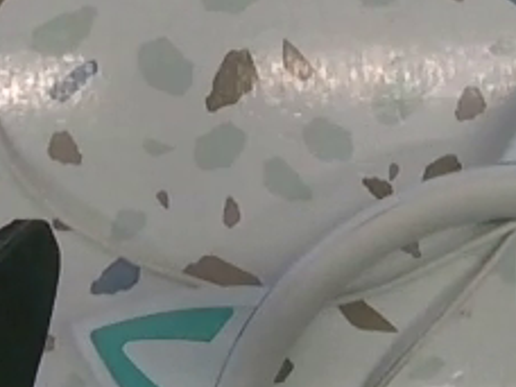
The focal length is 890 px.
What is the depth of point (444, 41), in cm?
26.9
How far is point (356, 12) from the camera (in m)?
0.268
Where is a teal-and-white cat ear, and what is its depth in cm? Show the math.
Location: (155, 351)
Edges: (74, 331), (214, 383)
Size in pixels = √((214 − 74)² + (383 − 331)²) = 149 px
Real size ≈ 3.9 cm
Distance = focal length × real size ÷ size in pixels = 890 × 3.9 ÷ 149 = 23.3 cm
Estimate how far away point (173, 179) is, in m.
0.257
